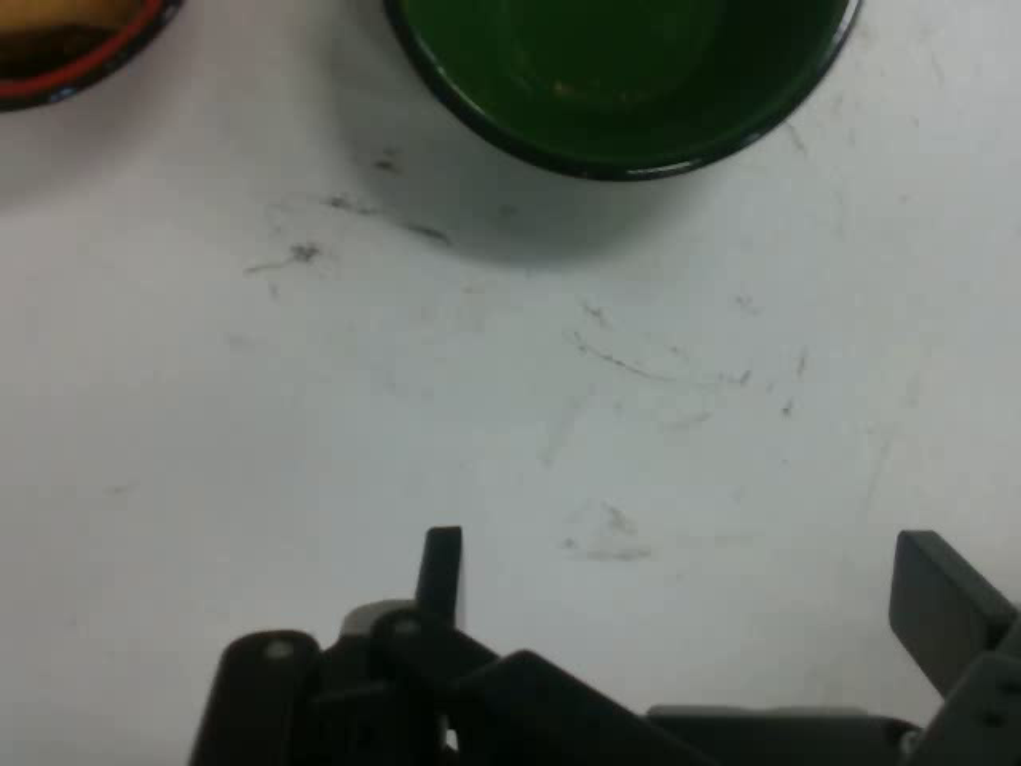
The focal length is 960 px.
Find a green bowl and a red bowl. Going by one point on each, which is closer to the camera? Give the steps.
Green bowl: pixel (594, 88), depth ~ 35.3 cm
Red bowl: pixel (55, 86), depth ~ 29.8 cm
Depths: 29.8 < 35.3
Answer: red bowl
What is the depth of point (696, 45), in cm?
35.1
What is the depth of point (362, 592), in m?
0.368
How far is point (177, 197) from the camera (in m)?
0.362
